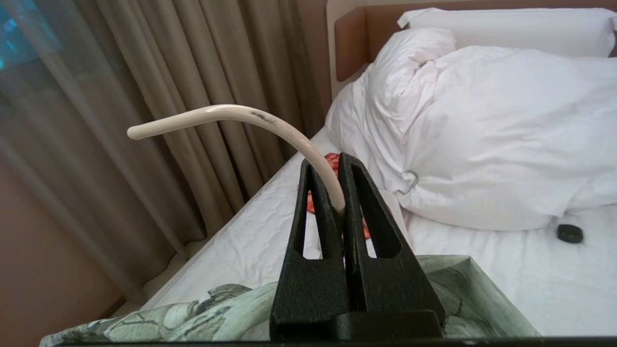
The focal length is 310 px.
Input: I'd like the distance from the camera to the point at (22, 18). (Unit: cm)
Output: Around 112.5 centimeters.
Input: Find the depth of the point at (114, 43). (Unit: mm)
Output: It's 1375 millimeters away.
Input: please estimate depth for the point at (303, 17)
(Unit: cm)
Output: Looks like 191.2 centimeters.
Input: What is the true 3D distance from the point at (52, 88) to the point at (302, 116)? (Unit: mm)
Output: That's roughly 1413 millimeters.
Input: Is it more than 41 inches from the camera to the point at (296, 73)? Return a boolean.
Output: true
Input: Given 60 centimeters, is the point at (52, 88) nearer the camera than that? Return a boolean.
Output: false
